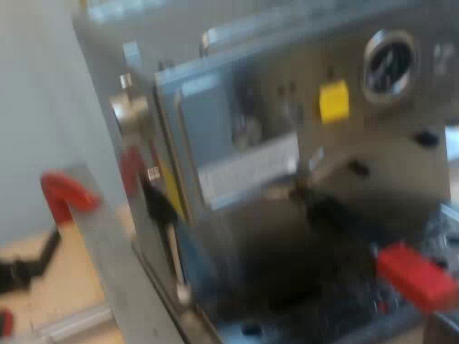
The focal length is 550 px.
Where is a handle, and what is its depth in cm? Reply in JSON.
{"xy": [414, 274], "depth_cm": 32.2}
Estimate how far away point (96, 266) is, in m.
0.646
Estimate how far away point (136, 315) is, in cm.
55.8
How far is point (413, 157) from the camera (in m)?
0.555
